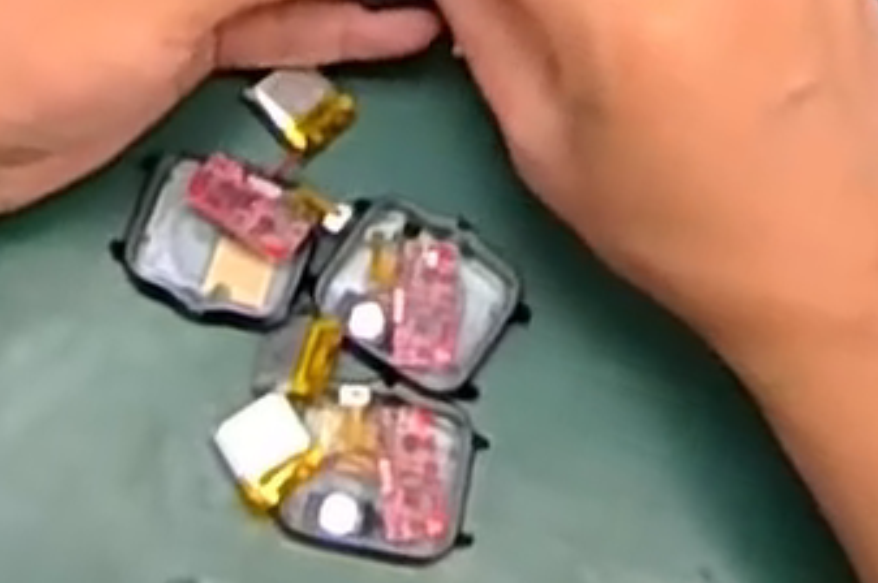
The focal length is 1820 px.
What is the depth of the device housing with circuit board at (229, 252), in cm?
44.5
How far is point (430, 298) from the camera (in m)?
0.44
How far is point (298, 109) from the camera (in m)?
0.45
